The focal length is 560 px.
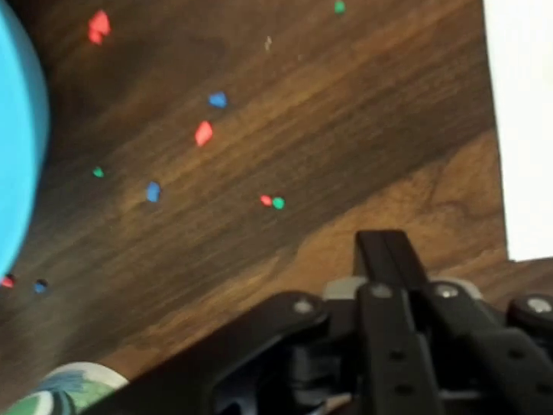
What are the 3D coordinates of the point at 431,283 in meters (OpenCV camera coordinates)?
(0.037, 0.018, 0.133)

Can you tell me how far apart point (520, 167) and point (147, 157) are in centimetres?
15.7

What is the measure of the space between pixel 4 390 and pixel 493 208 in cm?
26.2

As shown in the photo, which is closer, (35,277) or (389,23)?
(389,23)

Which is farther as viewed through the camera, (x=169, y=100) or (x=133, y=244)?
(x=133, y=244)

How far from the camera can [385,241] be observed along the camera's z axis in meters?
0.16

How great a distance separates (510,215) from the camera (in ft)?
0.76

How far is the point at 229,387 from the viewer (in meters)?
0.10

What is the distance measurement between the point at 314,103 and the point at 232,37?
0.04 metres

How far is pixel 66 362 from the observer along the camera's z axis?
0.29 meters

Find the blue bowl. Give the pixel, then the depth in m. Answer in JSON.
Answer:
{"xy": [23, 99], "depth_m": 0.175}

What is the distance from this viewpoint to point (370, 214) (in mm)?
242

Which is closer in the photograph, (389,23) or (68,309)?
(389,23)

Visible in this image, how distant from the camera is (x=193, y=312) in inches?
10.55

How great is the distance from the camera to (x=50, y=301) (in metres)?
0.28

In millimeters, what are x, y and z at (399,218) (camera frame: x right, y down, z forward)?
(53, 5, 241)

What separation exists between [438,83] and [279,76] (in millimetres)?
64

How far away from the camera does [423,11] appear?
214mm
